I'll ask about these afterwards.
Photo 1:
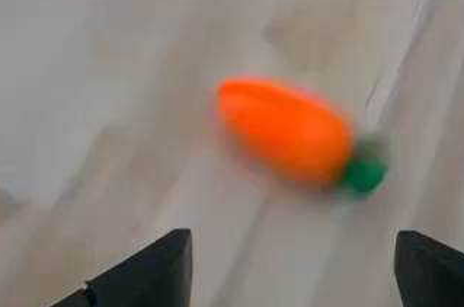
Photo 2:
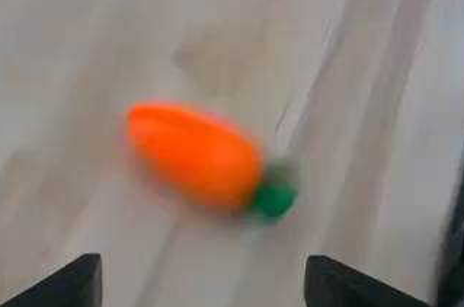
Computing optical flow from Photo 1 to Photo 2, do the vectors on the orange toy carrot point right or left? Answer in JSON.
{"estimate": "left"}
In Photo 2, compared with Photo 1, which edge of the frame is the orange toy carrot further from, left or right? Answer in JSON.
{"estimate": "right"}
